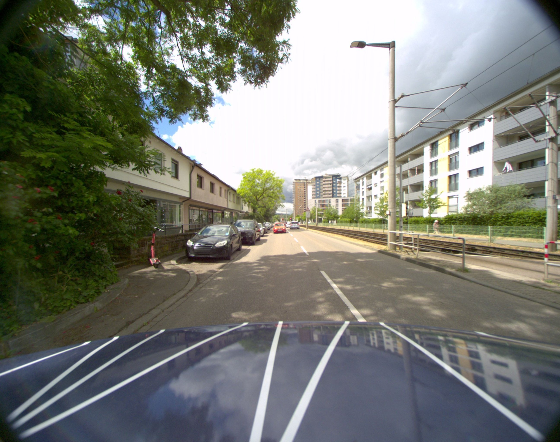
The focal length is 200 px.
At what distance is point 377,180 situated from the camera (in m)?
45.4

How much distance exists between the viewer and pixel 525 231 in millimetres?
14724

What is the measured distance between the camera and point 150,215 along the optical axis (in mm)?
4053

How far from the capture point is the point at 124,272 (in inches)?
234

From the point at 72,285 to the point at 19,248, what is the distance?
1.66 metres

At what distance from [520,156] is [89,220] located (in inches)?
1200

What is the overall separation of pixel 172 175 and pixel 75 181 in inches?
531

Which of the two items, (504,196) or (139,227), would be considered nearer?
(139,227)

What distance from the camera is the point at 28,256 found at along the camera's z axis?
264 centimetres

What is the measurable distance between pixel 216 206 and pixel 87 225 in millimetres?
21625

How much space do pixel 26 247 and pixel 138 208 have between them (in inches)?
80.1

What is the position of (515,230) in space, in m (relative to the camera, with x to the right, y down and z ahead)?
(18.26, 0.55, 15.29)

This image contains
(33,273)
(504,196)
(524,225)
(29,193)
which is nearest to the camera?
(29,193)

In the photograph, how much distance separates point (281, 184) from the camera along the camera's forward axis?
103 feet

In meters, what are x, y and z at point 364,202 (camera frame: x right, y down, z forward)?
(22.20, -5.61, 52.31)

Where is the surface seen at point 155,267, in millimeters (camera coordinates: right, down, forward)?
(-3658, 1278, 5713)

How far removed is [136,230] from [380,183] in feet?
158

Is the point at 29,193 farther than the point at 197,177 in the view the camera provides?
No

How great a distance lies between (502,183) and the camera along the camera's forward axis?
19.8 metres

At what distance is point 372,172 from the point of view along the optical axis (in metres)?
47.8

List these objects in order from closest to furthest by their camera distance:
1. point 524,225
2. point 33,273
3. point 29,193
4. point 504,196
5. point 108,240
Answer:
point 29,193 → point 33,273 → point 108,240 → point 524,225 → point 504,196

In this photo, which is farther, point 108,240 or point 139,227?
point 108,240

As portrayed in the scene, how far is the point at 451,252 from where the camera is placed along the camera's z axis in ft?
35.7
